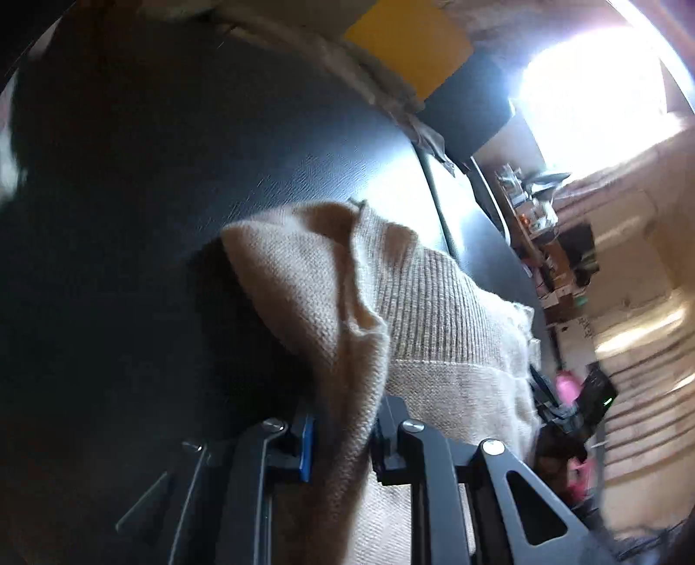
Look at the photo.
The point at (319, 335) appears at a camera distance of 10.9 centimetres.
The segment joining the point at (181, 254) and the point at (295, 271) has a length of 6.1 centimetres.
The camera is separated from the point at (271, 207) by 16.3 centimetres.
